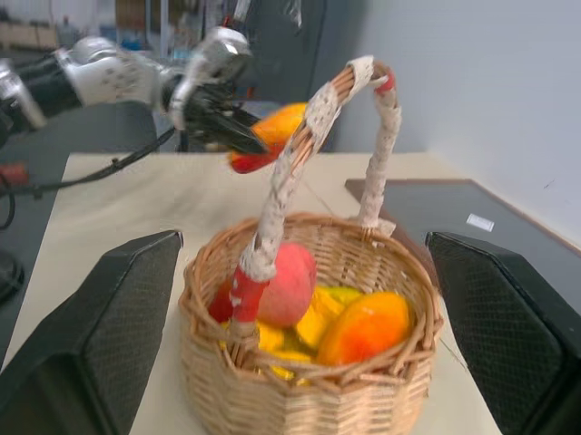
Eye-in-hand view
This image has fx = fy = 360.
Input: Can you tell me which is farther away, the spot at (x=373, y=343) or the wrapped handle at pixel (x=286, y=186)?
Output: the spot at (x=373, y=343)
Input: Which object, the spot at (x=540, y=417) or the spot at (x=93, y=77), has more distance to the camera?
Output: the spot at (x=93, y=77)
Input: Roughly how much farther back than the spot at (x=414, y=345) is the spot at (x=18, y=62)?
Output: 12.4 cm
Input: Say whether the spot at (x=140, y=70) is located less than 80 cm from the camera that shot this. (yes/no)
Output: yes
Input: Give me the depth of the spot at (x=113, y=252).
Output: 7.5 cm
